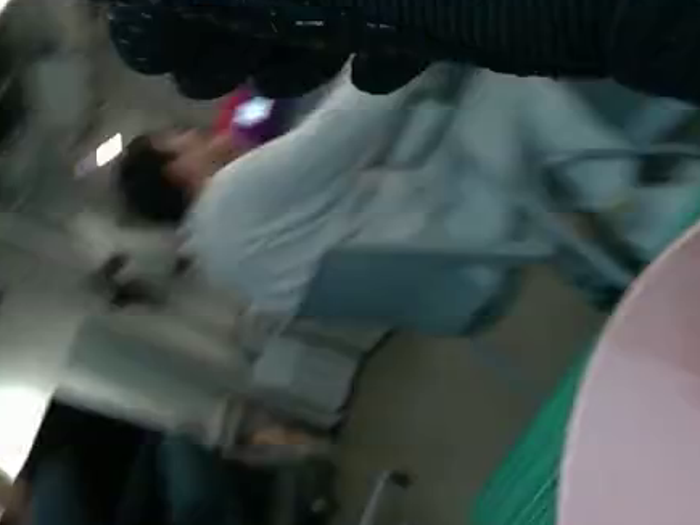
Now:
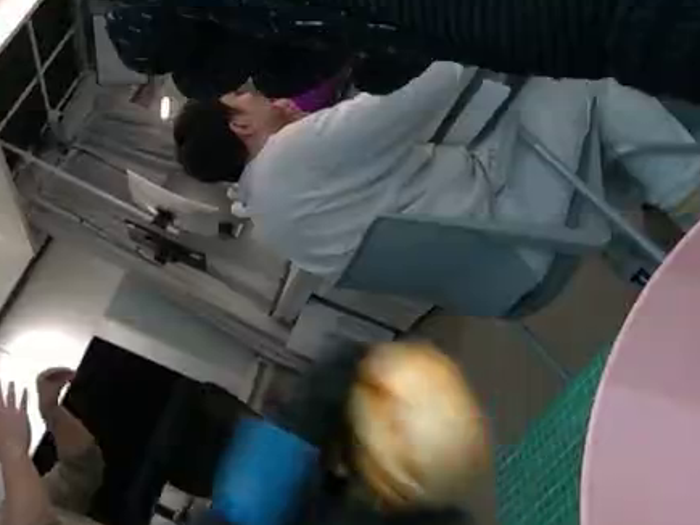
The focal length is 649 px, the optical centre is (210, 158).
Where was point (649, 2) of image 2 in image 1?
on the gripper
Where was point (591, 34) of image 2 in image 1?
on the gripper
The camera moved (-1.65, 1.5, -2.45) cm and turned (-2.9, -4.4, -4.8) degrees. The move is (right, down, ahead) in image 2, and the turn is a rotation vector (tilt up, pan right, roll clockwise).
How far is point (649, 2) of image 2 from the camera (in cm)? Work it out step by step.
Match in image 1: it moves with the camera, so can't triangulate
Depth by eye ≈ 6.2 cm
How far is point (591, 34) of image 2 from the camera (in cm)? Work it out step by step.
Match in image 1: it moves with the camera, so can't triangulate
Depth by eye ≈ 6.7 cm
